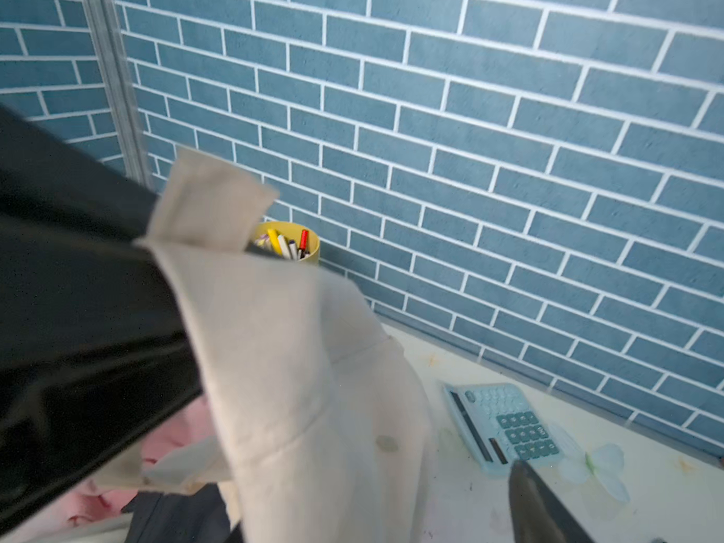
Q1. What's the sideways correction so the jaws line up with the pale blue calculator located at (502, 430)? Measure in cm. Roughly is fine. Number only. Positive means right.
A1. +14

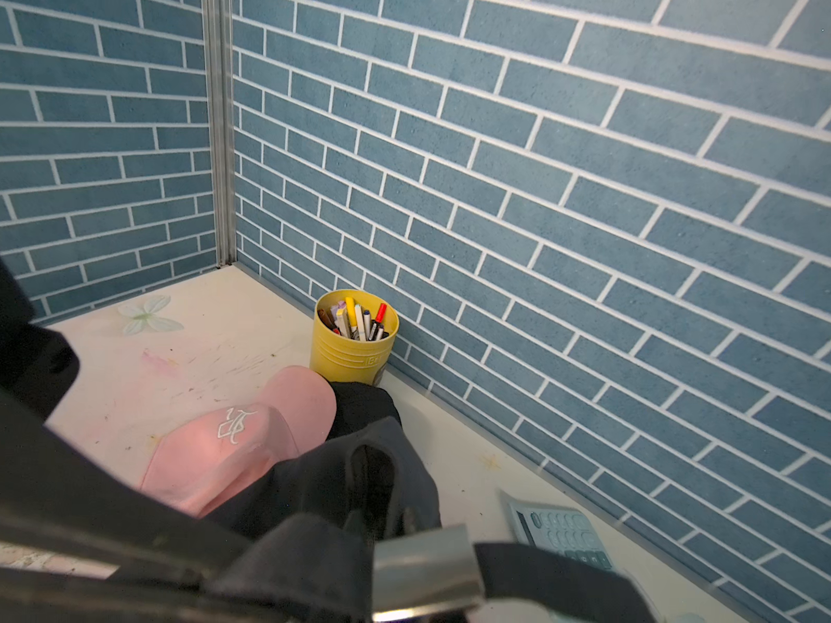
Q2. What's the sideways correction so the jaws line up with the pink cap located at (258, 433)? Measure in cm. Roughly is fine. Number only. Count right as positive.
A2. -12

